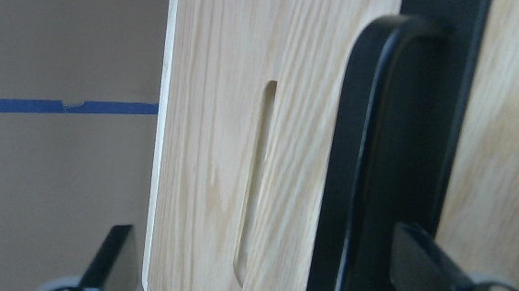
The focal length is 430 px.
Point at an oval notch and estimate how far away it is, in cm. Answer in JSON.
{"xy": [253, 189], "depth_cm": 23.9}
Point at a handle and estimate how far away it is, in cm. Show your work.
Pixel: (381, 189)
Opposite edges: (333, 140), (451, 168)
Span in the image = √((451 − 333)² + (168 − 140)²) = 121 px
True span ≈ 4.1 cm
Distance from the camera = focal length × true span ÷ span in the image = 430 × 4.1 ÷ 121 = 14.6 cm
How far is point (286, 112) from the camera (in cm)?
21.1
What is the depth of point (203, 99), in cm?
29.1
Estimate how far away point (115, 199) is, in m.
0.367
